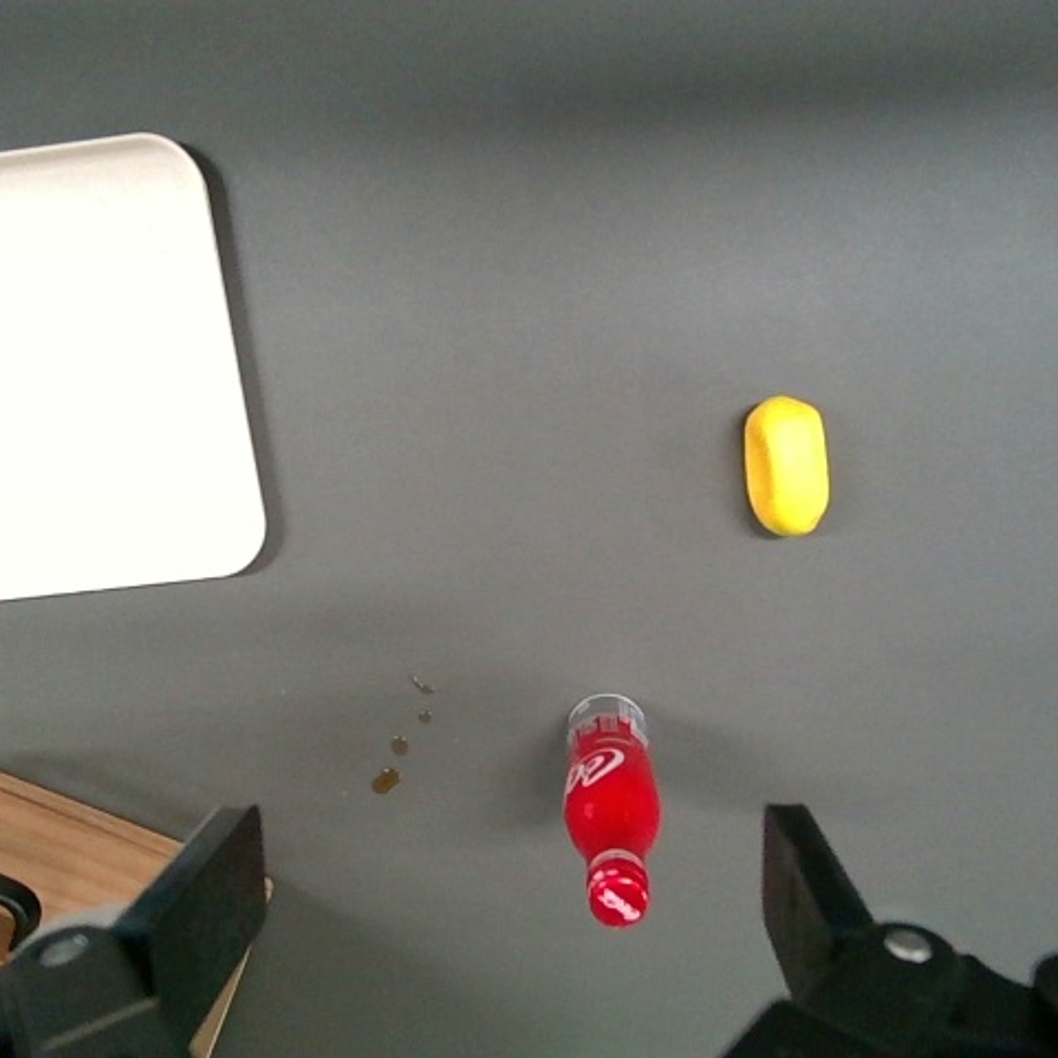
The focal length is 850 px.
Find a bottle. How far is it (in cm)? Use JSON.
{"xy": [613, 799], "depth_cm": 43.2}
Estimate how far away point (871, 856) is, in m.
0.58
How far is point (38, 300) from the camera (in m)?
0.51
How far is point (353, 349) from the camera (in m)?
0.52
